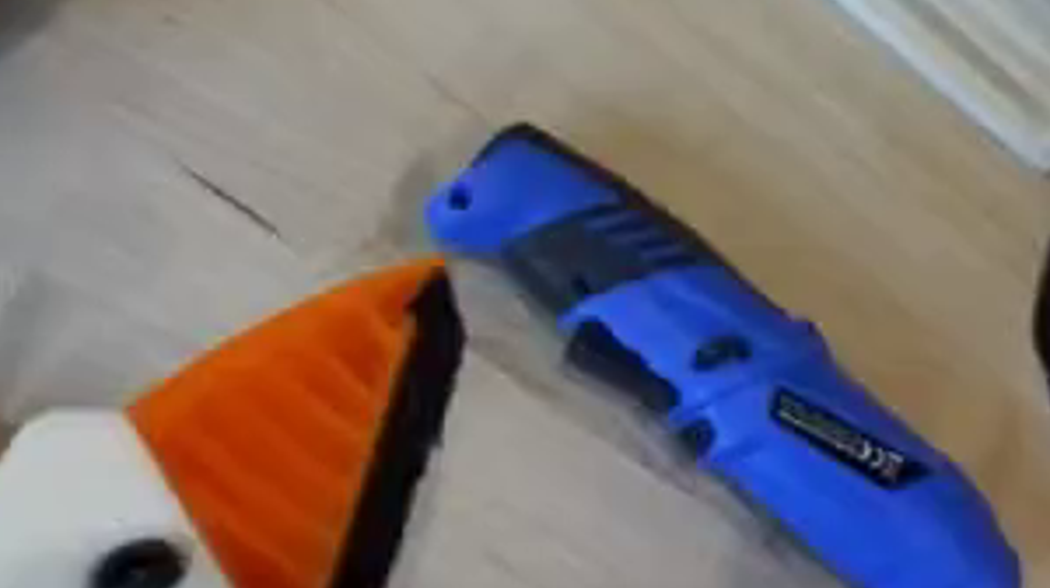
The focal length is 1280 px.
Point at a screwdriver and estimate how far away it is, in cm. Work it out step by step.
Pixel: (733, 400)
Edge pixels: (699, 464), (811, 325)
Size in pixels = √((811 − 699)² + (464 − 325)²) = 179 px
True size ≈ 5.1 cm
Depth = focal length × true size ÷ size in pixels = 1280 × 5.1 ÷ 179 = 36.5 cm
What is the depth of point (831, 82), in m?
0.445
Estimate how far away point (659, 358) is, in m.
0.354
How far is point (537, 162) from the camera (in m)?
0.360
